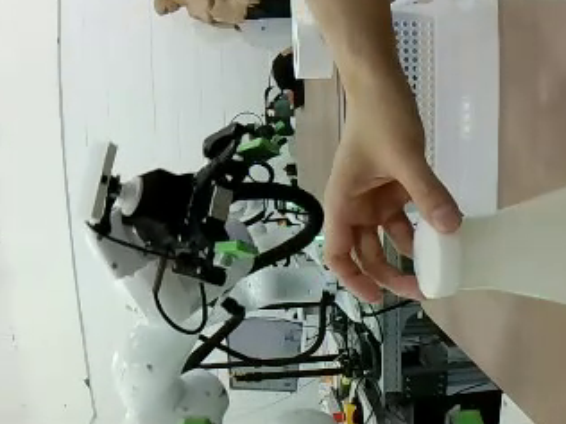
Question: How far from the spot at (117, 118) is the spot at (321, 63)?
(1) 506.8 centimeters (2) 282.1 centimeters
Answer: 2

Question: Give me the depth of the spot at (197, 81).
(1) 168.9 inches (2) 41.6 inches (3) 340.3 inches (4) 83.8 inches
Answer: 1

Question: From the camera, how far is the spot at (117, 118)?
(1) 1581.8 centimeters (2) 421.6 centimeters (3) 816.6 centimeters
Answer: 2

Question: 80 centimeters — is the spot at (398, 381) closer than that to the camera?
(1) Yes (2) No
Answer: 2

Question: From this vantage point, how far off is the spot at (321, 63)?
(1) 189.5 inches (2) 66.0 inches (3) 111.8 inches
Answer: 2

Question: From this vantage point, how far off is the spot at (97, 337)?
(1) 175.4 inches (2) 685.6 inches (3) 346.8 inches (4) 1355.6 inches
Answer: 1

